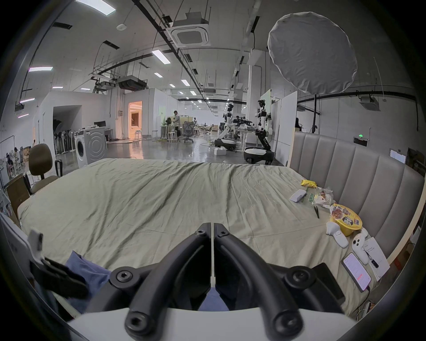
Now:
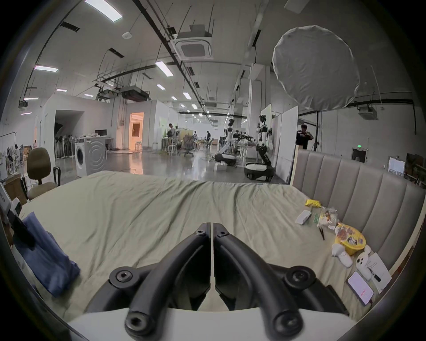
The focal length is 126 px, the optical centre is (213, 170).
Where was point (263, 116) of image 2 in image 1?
[262, 101]
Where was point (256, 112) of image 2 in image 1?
[256, 98]
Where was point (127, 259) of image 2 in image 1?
[124, 231]
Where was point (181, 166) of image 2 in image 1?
[181, 152]
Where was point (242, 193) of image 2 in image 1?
[238, 173]
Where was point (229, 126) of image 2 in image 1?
[229, 111]
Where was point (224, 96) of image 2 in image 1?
[224, 82]
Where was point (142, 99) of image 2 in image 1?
[139, 88]
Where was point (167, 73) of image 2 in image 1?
[164, 61]
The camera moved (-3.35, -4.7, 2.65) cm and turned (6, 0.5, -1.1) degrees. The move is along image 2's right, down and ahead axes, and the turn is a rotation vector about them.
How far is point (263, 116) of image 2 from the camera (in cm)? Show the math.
Match in image 1: (262, 101)
Lens distortion: too large to triangulate
Depth ~ 262.6 cm
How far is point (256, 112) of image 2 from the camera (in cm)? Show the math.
Match in image 1: (256, 98)
Lens distortion: too large to triangulate
Depth ~ 538.8 cm
